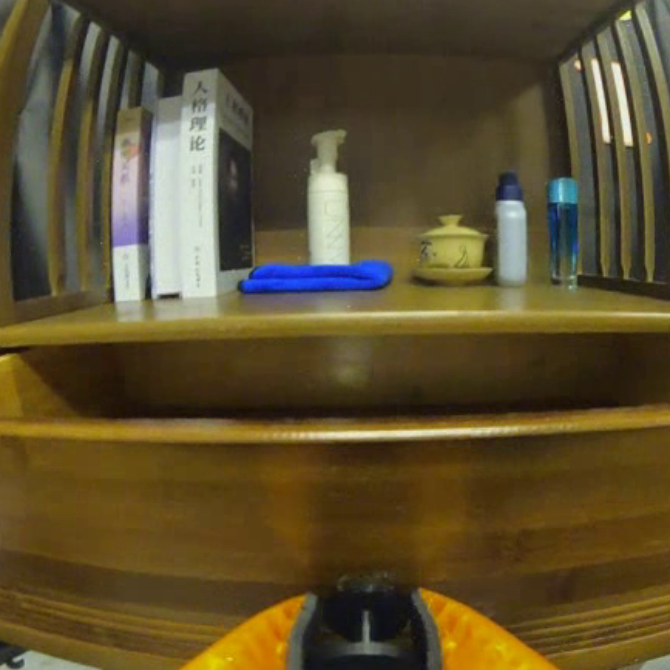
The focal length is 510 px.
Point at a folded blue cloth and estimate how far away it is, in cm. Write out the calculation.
Position in the image: (317, 275)
Edges: (245, 278), (391, 275)
Size in the image = √((391 − 245)² + (278 − 275)²) = 146 px
Physical size ≈ 14.1 cm
Distance from the camera = focal length × physical size / size in the image = 510 × 14.1 / 146 = 49.3 cm
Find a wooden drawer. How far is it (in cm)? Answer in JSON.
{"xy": [363, 499], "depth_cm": 13.9}
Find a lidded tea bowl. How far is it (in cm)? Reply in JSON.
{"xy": [453, 250], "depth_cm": 49.0}
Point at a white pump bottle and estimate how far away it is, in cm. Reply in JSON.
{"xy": [328, 201], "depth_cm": 48.8}
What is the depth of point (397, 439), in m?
0.133
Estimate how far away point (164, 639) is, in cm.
16.1
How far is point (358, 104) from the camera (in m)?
0.548
